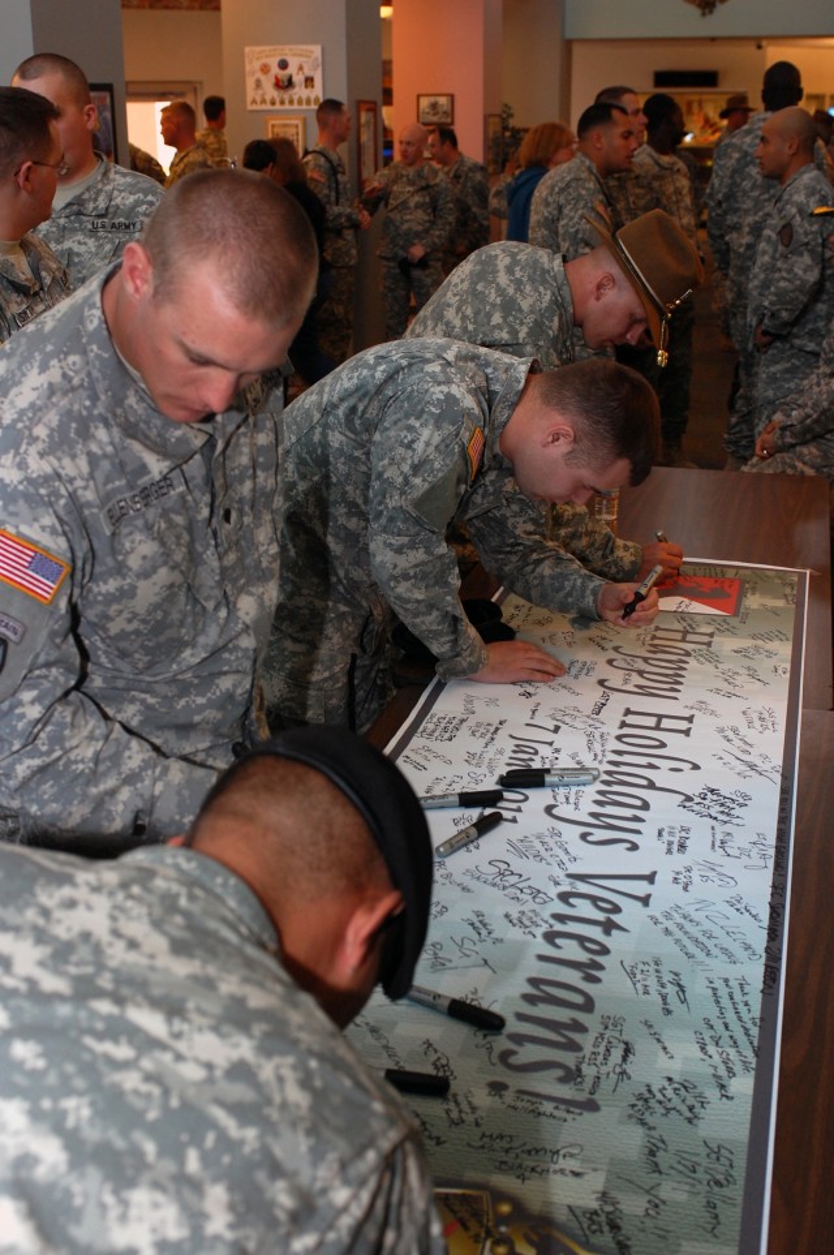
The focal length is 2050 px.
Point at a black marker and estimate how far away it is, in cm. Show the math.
Position in the image: (458, 1009)
Opposite edges: (408, 991), (506, 1026)
Span in pixels = √((506 − 408)² + (1026 − 991)²) = 104 px
Actual span ≈ 11.2 cm
Depth = focal length × actual span / span in pixels = 2050 × 11.2 / 104 = 220.8 cm
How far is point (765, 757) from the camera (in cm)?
272.6
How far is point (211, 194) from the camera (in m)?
2.212
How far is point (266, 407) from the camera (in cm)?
251.8
